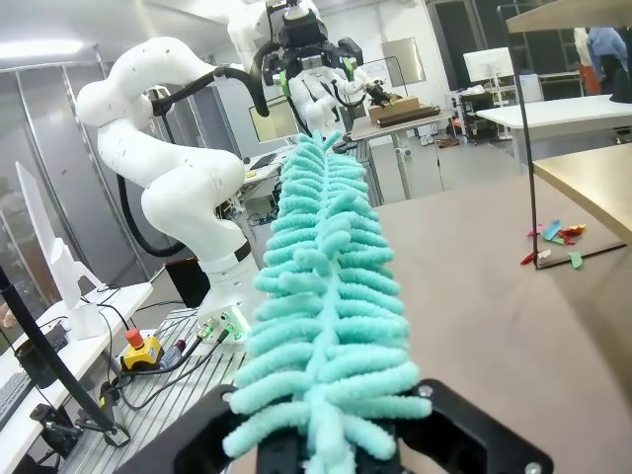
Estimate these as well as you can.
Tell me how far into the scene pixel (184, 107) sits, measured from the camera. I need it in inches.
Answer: around 171.6 inches
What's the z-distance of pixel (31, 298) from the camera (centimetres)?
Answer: around 215.9 centimetres
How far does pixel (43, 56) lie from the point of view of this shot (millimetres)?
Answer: around 2286 millimetres
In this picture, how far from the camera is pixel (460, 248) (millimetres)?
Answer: around 579 millimetres
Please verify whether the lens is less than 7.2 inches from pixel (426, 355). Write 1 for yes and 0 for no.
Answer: 0
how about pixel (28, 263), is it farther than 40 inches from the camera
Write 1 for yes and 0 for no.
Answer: 1
